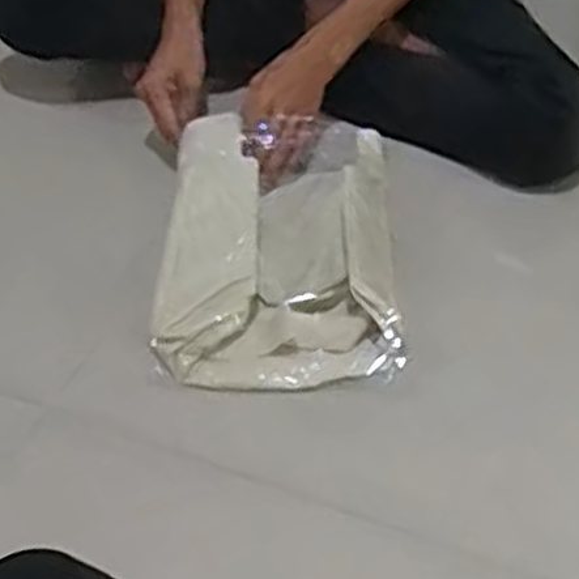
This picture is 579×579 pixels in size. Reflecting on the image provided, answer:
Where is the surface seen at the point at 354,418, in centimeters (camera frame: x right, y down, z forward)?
(6.0, 12.0, 83.1)

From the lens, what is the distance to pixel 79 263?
1.103 m

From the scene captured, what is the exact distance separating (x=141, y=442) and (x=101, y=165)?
0.452m

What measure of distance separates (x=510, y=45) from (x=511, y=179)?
0.152m

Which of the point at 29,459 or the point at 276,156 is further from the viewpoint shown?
the point at 276,156

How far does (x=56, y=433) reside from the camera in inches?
33.22

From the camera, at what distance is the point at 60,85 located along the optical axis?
1.204 m

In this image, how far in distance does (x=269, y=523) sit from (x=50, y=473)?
20.4cm

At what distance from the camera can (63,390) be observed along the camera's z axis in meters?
0.884

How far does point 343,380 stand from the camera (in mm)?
860

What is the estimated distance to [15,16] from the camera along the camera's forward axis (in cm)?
115.3

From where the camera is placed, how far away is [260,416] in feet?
2.775

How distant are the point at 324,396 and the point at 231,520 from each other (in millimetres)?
154

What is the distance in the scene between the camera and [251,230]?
944 mm

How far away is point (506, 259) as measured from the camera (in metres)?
1.005

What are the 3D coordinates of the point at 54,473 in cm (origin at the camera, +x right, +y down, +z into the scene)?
(-20.9, 16.5, 81.0)

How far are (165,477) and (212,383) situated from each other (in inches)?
4.18

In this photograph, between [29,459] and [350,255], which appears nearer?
[29,459]

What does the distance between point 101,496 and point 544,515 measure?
381 millimetres

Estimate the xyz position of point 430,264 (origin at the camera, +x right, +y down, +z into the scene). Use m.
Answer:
(0.151, -0.024, 0.979)
